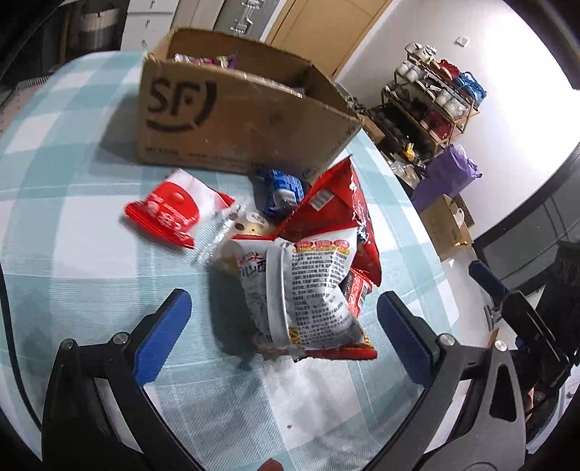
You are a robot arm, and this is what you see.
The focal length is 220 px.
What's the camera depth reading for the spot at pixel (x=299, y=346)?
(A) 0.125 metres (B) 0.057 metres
(A) 0.125 metres

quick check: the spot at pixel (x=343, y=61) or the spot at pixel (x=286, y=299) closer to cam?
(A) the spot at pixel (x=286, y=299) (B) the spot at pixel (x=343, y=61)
(A) the spot at pixel (x=286, y=299)

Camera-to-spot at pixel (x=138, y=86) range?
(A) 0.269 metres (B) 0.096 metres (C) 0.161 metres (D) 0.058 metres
(A) 0.269 metres

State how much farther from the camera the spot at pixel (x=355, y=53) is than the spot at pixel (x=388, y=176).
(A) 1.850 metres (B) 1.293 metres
(A) 1.850 metres

